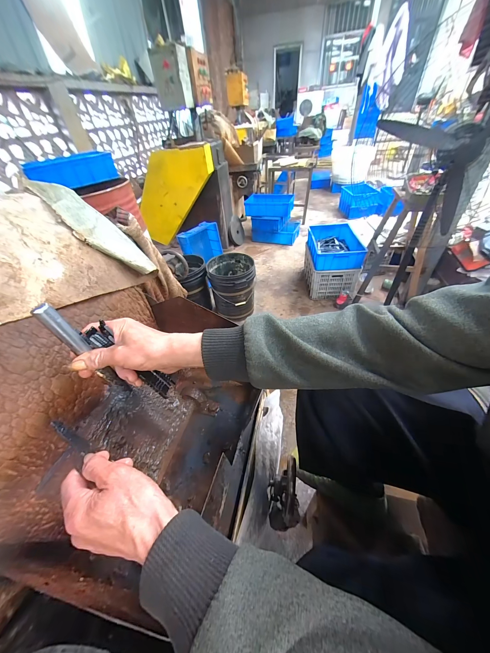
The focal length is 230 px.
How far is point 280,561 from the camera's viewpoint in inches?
7.69

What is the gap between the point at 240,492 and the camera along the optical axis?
0.39m

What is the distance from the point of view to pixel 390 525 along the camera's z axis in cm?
56.6

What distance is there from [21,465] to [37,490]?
0.08 m

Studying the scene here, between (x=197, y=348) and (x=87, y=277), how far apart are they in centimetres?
26.1

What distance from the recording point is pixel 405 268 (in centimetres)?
156.5

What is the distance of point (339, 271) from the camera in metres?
1.83

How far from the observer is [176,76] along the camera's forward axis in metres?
1.63

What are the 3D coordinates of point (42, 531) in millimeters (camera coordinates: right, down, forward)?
(-285, 289, 324)

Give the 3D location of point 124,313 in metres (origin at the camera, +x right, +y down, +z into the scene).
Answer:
(-0.243, -0.027, 0.464)

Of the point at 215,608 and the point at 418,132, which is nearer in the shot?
the point at 215,608

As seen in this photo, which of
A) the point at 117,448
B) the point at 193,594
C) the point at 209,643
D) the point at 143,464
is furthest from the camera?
the point at 143,464

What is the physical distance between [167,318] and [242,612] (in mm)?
466

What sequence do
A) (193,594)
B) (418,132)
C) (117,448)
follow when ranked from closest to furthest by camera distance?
(193,594)
(117,448)
(418,132)

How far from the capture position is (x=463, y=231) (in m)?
1.57

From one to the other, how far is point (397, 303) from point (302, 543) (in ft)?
5.92

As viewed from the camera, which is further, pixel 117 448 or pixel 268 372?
pixel 117 448

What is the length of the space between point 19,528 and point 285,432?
1.14 m

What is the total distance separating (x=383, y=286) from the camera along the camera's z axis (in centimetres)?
205.8

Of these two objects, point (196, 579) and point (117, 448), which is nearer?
point (196, 579)

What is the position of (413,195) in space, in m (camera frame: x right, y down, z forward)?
(0.874, -0.678, 1.215)

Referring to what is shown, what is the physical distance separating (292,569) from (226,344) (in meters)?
0.21

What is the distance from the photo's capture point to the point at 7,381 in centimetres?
27.6
